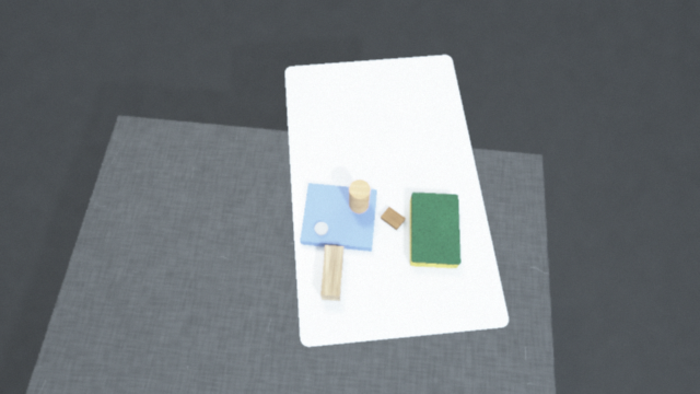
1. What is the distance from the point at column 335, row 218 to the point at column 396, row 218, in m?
0.10
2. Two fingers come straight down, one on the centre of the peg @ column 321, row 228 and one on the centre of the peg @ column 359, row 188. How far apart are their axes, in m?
0.07
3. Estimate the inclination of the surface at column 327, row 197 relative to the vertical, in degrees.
90
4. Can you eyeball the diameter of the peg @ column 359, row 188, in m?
0.03
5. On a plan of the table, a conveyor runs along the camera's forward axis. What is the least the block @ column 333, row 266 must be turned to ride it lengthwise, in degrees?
3
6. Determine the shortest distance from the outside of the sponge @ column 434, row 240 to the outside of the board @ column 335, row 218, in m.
0.05
